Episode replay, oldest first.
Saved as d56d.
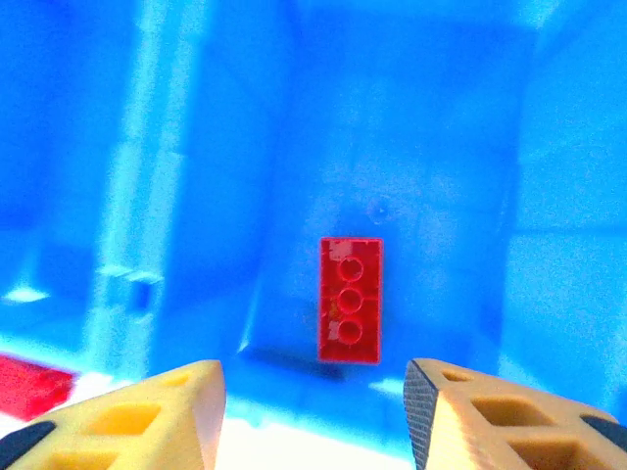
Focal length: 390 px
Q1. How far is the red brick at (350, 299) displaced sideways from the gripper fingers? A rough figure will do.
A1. Right: 2 centimetres.

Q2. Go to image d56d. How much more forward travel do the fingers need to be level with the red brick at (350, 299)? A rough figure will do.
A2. About 10 centimetres.

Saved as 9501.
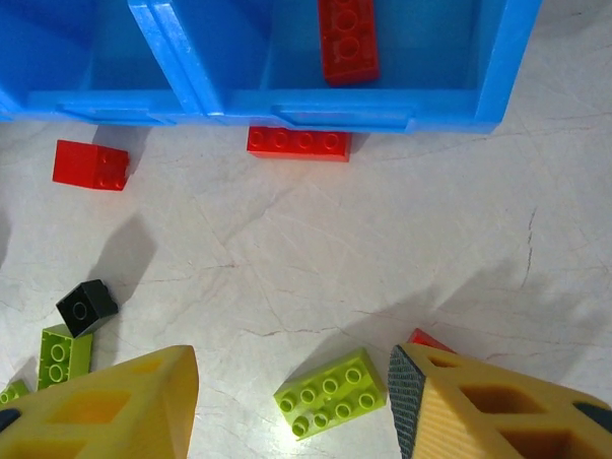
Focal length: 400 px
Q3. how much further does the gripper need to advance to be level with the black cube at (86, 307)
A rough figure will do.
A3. About 17 centimetres.

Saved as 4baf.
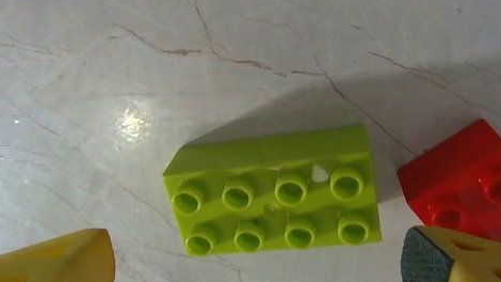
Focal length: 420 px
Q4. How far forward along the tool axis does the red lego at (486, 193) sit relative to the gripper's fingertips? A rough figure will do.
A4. About 2 centimetres.

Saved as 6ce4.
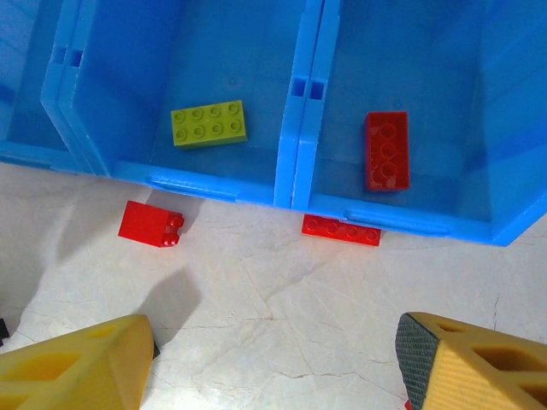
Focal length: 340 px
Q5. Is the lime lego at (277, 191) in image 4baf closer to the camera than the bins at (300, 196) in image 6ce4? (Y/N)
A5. Y.

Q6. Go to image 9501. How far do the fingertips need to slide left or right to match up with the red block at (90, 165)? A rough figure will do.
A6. Left: 14 centimetres.

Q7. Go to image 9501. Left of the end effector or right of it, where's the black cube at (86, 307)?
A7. Left.

